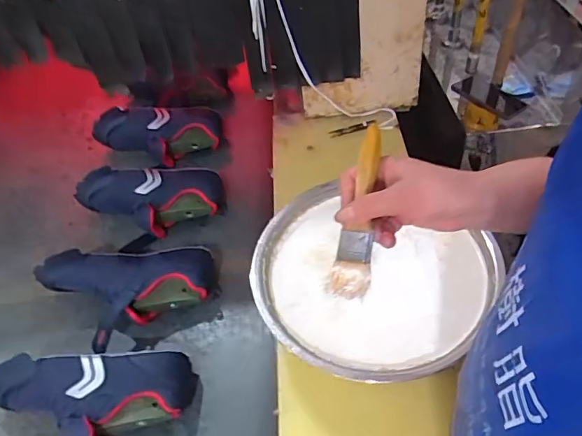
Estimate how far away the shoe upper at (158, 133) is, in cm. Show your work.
Edge pixels: (92, 135), (223, 138)
True size across the line of sight ≈ 29.1 cm
Size in pixels = √((223 − 92)² + (138 − 135)²) = 131 px
Focal length ≈ 460 px
Distance = focal length × true size ÷ size in pixels = 460 × 29.1 ÷ 131 = 102.2 cm
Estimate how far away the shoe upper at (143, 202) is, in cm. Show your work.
Edge pixels: (75, 199), (225, 201)
True size across the line of sight ≈ 28.2 cm
Size in pixels = √((225 − 75)² + (201 − 199)²) = 150 px
Distance = focal length × true size ÷ size in pixels = 460 × 28.2 ÷ 150 = 86.5 cm
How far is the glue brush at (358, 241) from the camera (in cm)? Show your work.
Edge pixels: (378, 126), (336, 295)
True size across the line of sight ≈ 15.6 cm
Size in pixels = √((378 − 336)² + (295 − 126)²) = 174 px
Distance = focal length × true size ÷ size in pixels = 460 × 15.6 ÷ 174 = 41.2 cm
